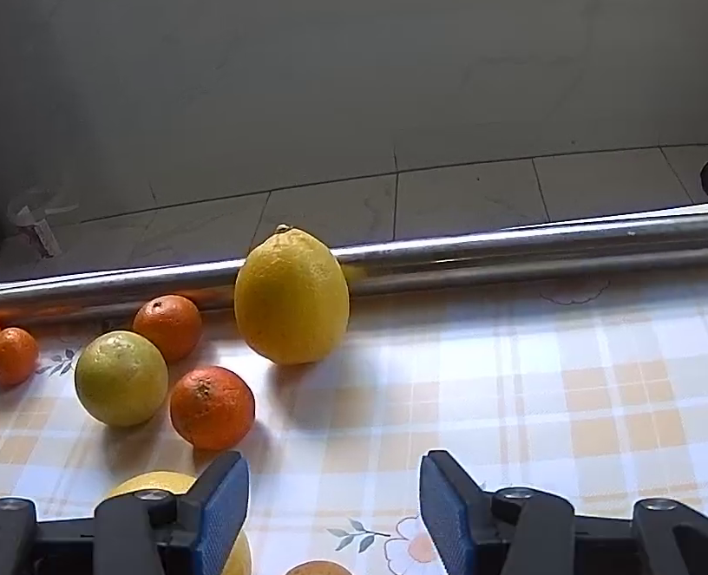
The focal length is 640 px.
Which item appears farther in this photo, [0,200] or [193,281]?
[0,200]

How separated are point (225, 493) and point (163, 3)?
1325 millimetres

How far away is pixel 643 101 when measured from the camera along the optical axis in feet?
4.094

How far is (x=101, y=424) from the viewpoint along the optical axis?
0.316 meters

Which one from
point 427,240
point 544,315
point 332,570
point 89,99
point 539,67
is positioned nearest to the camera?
point 332,570

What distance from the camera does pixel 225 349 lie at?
0.344m

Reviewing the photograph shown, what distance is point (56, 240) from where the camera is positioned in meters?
1.482

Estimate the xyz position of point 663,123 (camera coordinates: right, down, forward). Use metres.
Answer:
(0.677, -0.360, 1.273)

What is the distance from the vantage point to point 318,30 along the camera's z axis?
1240 millimetres

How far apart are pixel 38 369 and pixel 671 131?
134.2 centimetres

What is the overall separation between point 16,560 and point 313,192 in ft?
4.603

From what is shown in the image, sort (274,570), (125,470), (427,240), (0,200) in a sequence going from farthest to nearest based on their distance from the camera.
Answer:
(0,200) > (427,240) > (125,470) > (274,570)

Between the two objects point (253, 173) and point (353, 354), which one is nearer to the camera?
point (353, 354)

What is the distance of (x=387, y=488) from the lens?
25.6cm

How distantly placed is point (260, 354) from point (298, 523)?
0.089 m

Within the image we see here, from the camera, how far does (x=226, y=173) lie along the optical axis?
1.476m

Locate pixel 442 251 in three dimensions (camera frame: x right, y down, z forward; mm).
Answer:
(46, -18, 334)

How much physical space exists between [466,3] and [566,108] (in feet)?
1.016

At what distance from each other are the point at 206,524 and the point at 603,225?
0.281 m

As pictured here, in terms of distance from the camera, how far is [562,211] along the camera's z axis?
1.208 metres

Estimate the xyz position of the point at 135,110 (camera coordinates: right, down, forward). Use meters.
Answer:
(-0.494, -0.407, 1.383)

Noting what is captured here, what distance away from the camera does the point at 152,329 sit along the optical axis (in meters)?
0.329
